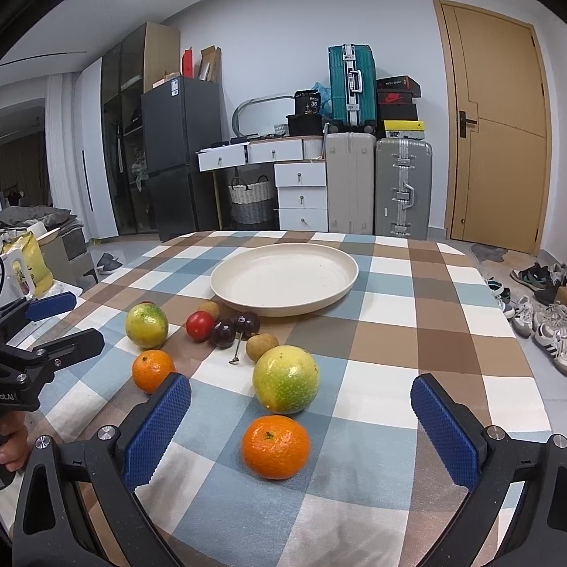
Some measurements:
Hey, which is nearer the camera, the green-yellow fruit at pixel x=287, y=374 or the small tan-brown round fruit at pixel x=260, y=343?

The green-yellow fruit

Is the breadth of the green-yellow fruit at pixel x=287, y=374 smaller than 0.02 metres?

No

